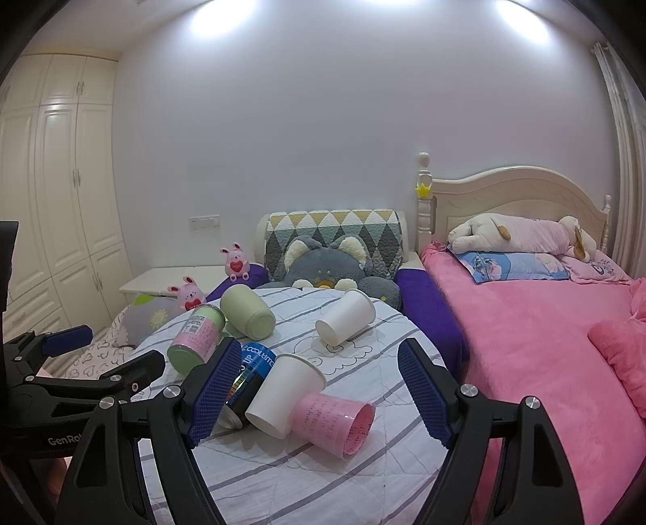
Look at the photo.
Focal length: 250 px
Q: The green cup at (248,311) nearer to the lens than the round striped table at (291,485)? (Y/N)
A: N
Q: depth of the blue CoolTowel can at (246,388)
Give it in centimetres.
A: 26.2 centimetres
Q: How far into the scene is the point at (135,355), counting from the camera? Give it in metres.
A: 0.371 metres
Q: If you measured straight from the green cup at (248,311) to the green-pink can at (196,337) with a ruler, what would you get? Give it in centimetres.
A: 10.5 centimetres
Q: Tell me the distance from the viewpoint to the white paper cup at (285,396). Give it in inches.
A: 9.6 inches
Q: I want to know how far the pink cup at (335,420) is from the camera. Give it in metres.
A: 0.207 metres
